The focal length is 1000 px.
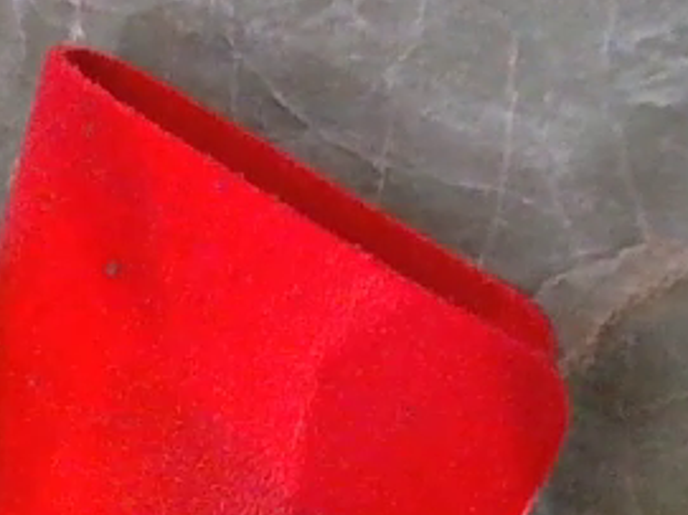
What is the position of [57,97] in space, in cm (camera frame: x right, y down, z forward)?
(-3.2, -1.8, 11.5)

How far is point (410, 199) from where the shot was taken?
106 mm

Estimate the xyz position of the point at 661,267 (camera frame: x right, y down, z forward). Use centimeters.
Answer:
(2.9, 0.1, 9.0)

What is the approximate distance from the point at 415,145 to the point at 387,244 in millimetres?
14

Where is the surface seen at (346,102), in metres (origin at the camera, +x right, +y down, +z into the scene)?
(0.000, -0.017, 0.111)

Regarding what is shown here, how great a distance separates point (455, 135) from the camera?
4.05 inches

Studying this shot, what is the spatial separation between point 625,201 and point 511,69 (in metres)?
0.018

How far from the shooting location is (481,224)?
101mm

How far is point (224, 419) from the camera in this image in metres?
0.100

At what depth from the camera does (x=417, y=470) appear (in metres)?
0.089

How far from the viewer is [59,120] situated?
0.114 metres

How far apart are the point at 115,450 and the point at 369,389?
34 mm

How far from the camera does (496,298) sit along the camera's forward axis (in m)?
0.094

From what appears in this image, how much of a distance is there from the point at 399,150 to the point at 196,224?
23 mm

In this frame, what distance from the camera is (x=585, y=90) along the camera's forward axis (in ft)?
0.309

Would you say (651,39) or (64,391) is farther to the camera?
(64,391)

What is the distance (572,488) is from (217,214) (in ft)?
0.146

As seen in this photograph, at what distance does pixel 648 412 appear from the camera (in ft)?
0.298

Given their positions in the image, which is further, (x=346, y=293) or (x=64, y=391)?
(x=64, y=391)

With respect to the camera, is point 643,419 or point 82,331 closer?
point 643,419
